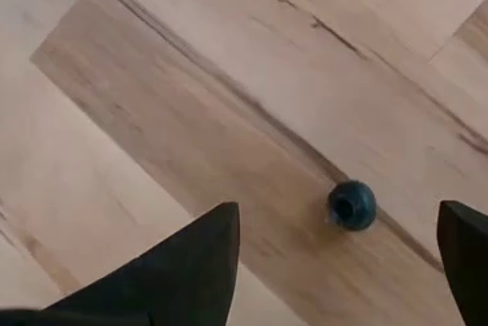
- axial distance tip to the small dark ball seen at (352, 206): 0.016 m
